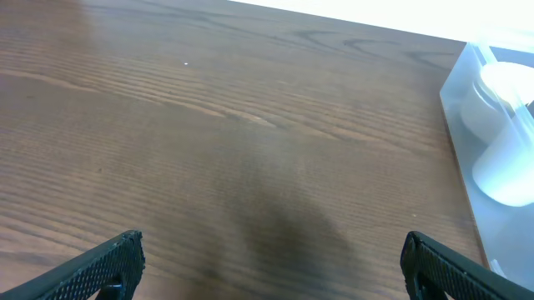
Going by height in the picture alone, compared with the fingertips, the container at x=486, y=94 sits higher.
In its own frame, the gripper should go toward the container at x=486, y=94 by 218 mm to the right and 5 mm up.
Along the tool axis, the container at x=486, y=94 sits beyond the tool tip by 195 mm.
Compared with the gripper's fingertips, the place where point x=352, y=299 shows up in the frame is lower.
